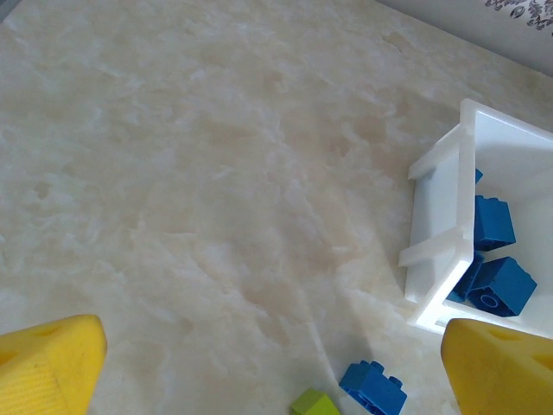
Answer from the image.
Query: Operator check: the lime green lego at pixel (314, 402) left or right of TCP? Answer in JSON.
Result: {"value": "right"}
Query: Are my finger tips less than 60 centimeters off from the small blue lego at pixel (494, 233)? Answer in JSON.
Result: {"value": true}
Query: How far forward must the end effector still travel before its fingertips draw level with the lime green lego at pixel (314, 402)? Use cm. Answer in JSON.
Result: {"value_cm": 7.0}
